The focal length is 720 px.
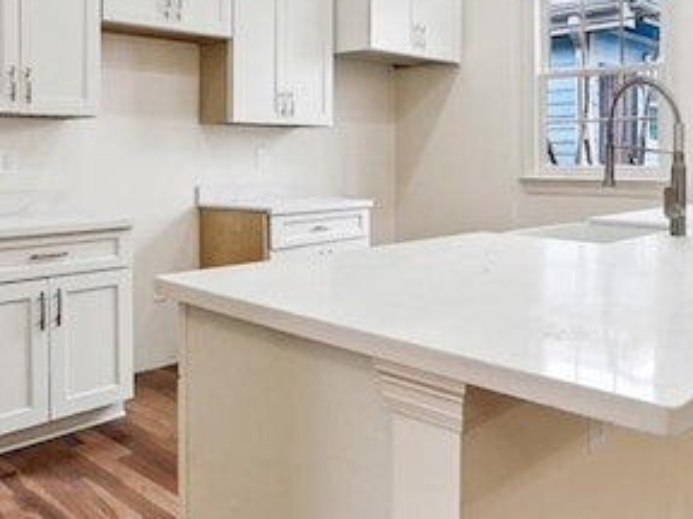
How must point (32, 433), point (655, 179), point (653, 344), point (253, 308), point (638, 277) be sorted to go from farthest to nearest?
point (655, 179) > point (32, 433) > point (638, 277) > point (253, 308) > point (653, 344)

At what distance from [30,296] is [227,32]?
1.63 metres

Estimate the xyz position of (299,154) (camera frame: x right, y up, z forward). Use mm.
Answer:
(-294, 658, 4363)

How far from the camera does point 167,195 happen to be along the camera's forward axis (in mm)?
3714

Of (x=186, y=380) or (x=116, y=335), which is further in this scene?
(x=116, y=335)

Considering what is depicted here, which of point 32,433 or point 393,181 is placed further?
point 393,181

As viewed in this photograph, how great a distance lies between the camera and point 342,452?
3.91 feet

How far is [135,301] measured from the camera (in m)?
3.70

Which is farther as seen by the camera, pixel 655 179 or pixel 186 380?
pixel 655 179

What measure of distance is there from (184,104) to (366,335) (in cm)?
299

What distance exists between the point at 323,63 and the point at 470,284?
9.74 feet

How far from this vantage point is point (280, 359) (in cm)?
129

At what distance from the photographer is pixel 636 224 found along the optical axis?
2583mm

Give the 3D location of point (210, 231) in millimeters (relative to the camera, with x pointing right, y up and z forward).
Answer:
(-730, 161, 3815)

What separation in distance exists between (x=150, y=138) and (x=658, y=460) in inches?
111

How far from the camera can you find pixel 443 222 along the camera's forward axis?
4823 millimetres

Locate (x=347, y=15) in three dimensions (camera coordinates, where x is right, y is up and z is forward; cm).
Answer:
(0, 144, 406)

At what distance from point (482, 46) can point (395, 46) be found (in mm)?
700

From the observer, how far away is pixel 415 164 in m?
4.93

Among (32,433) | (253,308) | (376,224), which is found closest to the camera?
(253,308)

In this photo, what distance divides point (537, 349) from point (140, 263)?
303 cm

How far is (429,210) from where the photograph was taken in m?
4.89

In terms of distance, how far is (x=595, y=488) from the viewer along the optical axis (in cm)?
133
